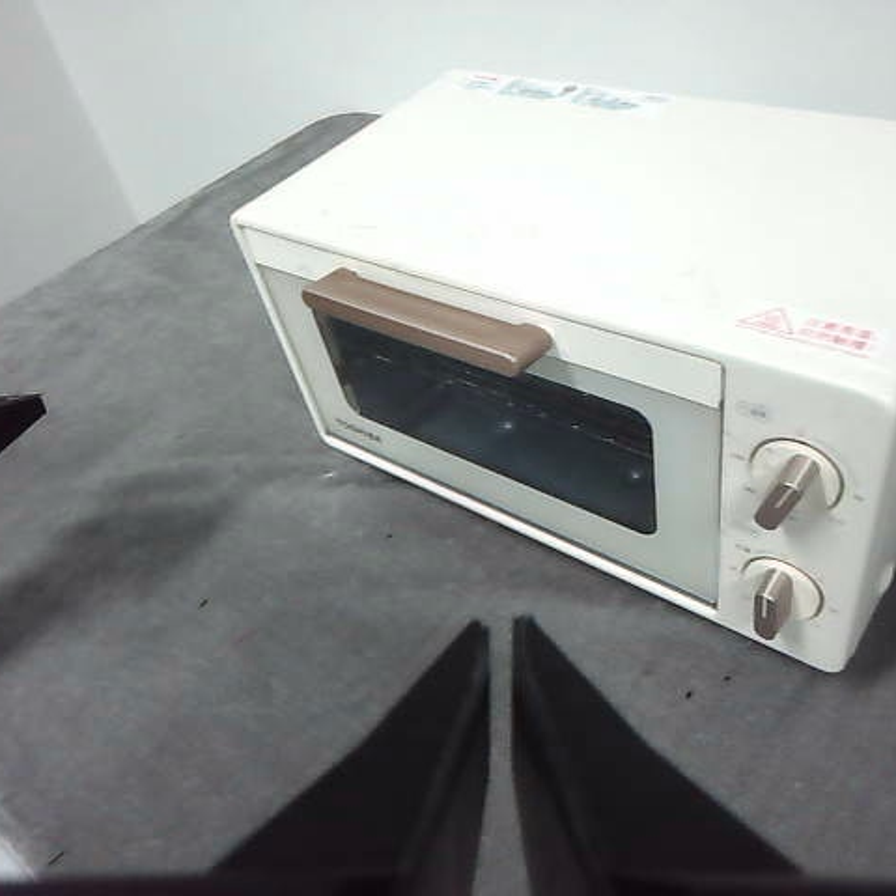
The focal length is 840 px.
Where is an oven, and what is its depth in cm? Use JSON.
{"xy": [669, 208], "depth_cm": 39.6}
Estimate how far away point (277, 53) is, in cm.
102.5
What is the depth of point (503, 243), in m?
0.398
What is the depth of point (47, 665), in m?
0.517
